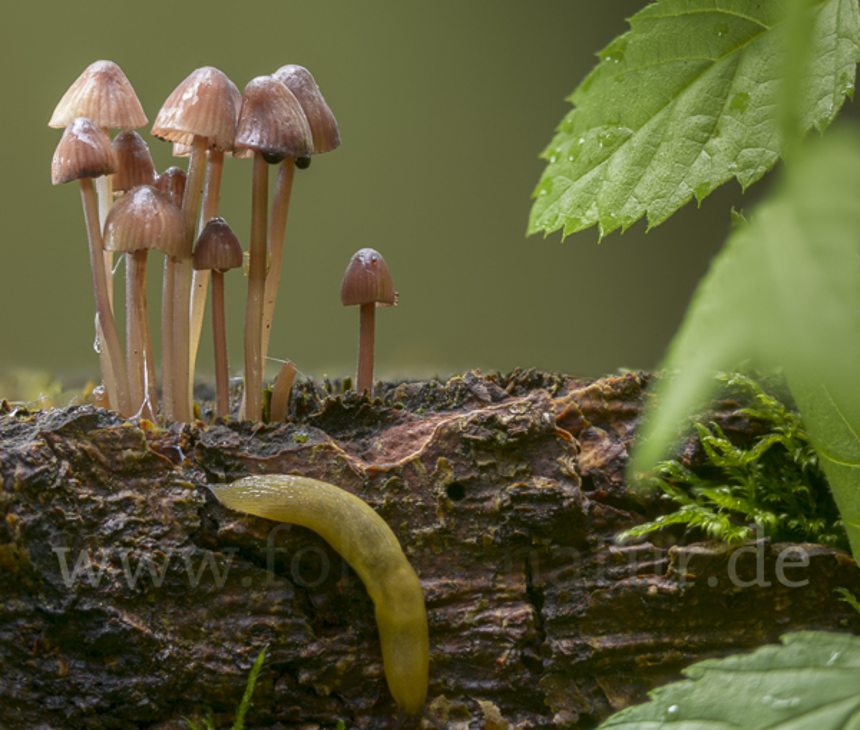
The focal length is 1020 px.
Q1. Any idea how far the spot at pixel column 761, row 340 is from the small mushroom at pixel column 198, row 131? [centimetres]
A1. 9 cm

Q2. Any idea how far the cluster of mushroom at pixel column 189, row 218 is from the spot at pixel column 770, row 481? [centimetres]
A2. 9 cm

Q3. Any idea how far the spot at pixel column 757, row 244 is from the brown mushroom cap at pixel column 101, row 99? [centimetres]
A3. 11 cm

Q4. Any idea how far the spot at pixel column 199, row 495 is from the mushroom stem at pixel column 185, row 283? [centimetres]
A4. 4 cm

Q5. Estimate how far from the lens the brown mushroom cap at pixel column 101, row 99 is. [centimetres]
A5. 14 cm

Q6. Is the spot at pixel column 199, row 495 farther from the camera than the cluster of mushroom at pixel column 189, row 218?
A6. no

